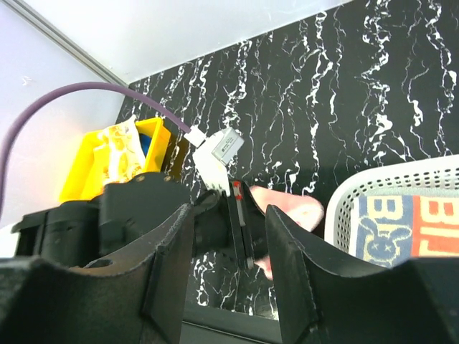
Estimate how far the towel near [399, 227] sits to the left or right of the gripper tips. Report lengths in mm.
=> Right 207 mm.
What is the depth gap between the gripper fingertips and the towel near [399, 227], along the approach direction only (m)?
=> 0.089 m.
